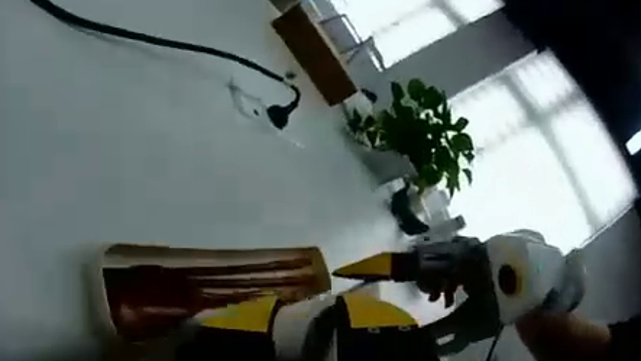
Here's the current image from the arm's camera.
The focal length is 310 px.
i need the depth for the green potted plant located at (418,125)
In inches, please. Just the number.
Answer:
36.7
